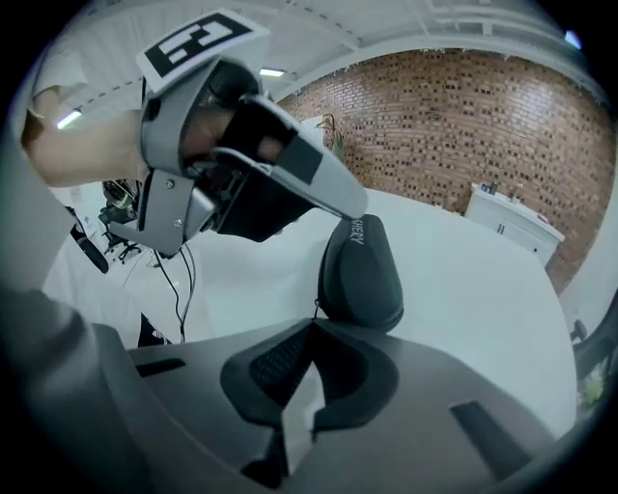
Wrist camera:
> Now find how far the surface at (355, 157) is from the surface at (432, 202). Roughly is fine.
Approx. 133cm.
> Now find how far the surface at (344, 131) is from the surface at (316, 193). Roughly is fine.
Approx. 273cm.
> Now find how far the surface at (345, 148) is from the surface at (351, 213). Roughly is fine.
Approx. 267cm.
> Quick one: depth of the surface at (320, 123)? Roughly is fine.
Approx. 170cm.
> what is distance of the surface at (355, 157) to the camera
Roughly is fine.
Approx. 209cm.
> i need the depth for the surface at (316, 193)
Roughly is fine.
Approx. 11cm.
> how far away is the surface at (344, 131) from the camera in this shot
Roughly is fine.
Approx. 201cm.
> What is the depth value of the surface at (351, 213)? Roughly is fine.
Approx. 12cm.
